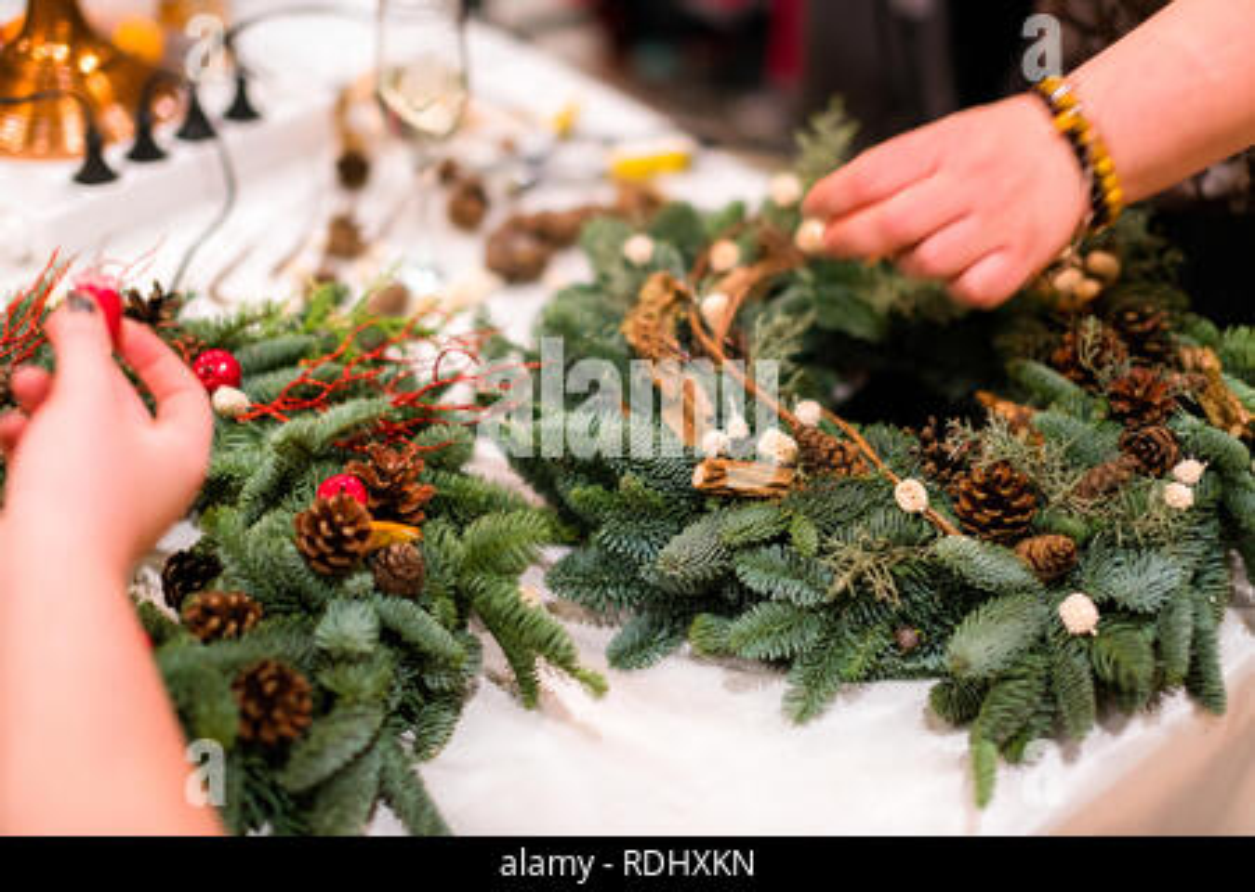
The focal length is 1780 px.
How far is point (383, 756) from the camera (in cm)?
67.6
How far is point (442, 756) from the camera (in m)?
0.707
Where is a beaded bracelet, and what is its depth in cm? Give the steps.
Pixel: (1086, 151)
Opposite edges: (1052, 79), (1114, 221)
Apparent span = sqrt((1114 - 1052)^2 + (221 - 79)^2) = 155 px
Physical span ≈ 6.5 cm
Depth = focal length * physical span / apparent span = 1780 * 6.5 / 155 = 74.6 cm
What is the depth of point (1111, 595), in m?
0.710
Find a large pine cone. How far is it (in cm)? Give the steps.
Pixel: (394, 483)
Opposite edges: (372, 444), (419, 522)
Apparent span = sqrt((419 - 372)^2 + (522 - 444)^2) = 91 px
Physical span ≈ 3.7 cm
Depth = focal length * physical span / apparent span = 1780 * 3.7 / 91 = 72.4 cm
